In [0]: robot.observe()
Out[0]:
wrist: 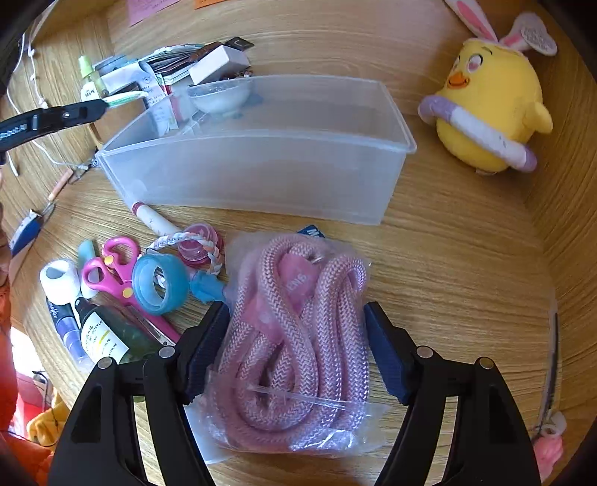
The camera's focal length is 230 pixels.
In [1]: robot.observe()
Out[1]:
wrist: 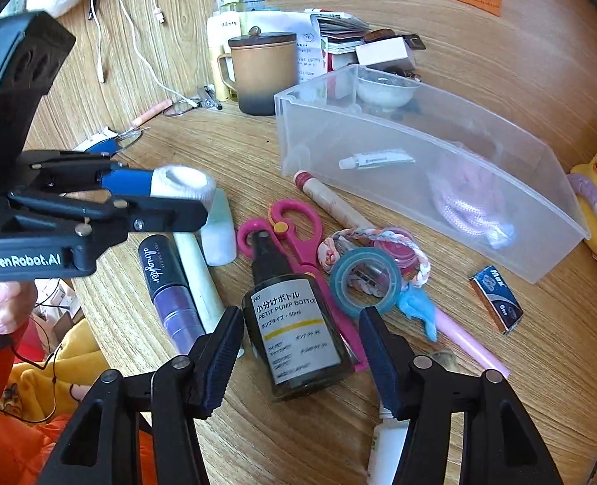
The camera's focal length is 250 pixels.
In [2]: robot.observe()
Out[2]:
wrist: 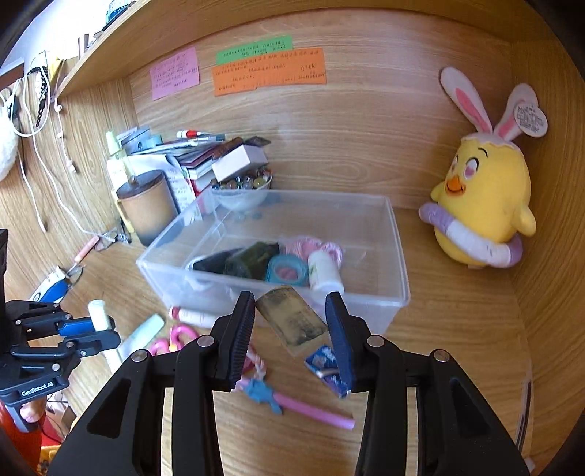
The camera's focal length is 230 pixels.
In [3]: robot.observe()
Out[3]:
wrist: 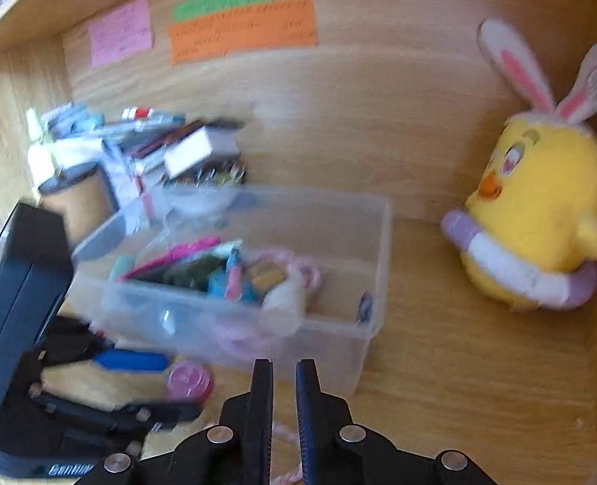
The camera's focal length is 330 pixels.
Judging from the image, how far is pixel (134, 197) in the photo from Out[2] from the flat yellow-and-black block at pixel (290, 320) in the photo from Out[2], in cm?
About 30.6 cm apart.

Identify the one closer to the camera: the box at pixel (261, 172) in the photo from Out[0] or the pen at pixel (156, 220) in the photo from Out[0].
That's the box.

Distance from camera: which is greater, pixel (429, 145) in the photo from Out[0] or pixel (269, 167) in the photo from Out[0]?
Pixel (429, 145) in the photo from Out[0] sits farther back.

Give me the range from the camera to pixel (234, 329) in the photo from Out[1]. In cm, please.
Approximately 9.9 cm.

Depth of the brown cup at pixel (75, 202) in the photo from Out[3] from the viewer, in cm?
Approximately 32.6 cm.

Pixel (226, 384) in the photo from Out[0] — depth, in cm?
Roughly 8.2 cm from the viewpoint.

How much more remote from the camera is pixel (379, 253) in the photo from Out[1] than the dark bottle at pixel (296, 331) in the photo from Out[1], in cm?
Around 3.5 cm, I think.

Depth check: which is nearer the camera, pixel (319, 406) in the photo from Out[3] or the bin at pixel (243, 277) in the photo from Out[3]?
Pixel (319, 406) in the photo from Out[3], it seems.

